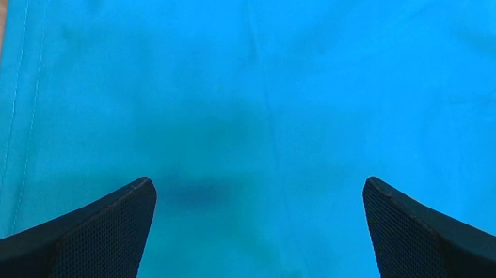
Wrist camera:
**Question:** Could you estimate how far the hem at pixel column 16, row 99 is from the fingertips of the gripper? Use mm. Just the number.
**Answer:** 128

